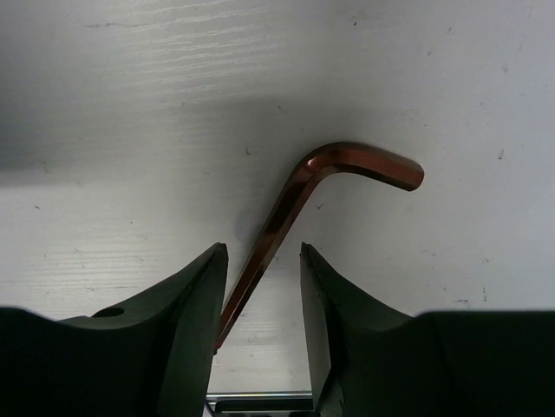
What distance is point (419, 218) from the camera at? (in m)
~0.16 m
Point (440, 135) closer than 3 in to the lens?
No
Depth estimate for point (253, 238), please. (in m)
~0.17 m
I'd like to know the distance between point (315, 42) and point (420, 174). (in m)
~0.06 m
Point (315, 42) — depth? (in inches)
~4 in
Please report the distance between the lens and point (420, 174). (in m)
~0.13 m
